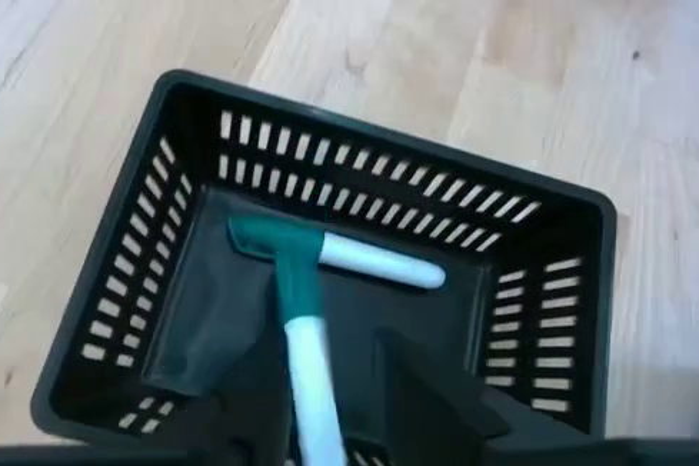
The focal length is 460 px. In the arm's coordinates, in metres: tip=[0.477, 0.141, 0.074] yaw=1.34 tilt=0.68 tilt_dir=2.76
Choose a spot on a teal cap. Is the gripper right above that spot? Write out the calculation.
Teal cap: pixel (298, 286)
Where the gripper would land: (303, 358)
Gap right in the picture ≈ 0.000 m
Gap up in the picture ≈ 0.026 m
Picture right, in the arm's axes = (cos(yaw), sin(yaw)) = (cos(1.34), sin(1.34)) = (0.229, 0.973)
Picture up, in the arm's axes = (-sin(yaw), cos(yaw)) = (-0.973, 0.229)
Move = gap right × picture right + gap up × picture up = 0.000 × (0.229, 0.973) + 0.026 × (-0.973, 0.229) = (-0.025, 0.006) m
Goal = tip + move = (0.477, 0.141) + (-0.025, 0.006) = (0.452, 0.147) m
Distance to move = √((-0.025)² + 0.006²) = 0.026 m
Lined up (within 0.02 m)? 0.026 ≥ 0.02, so no
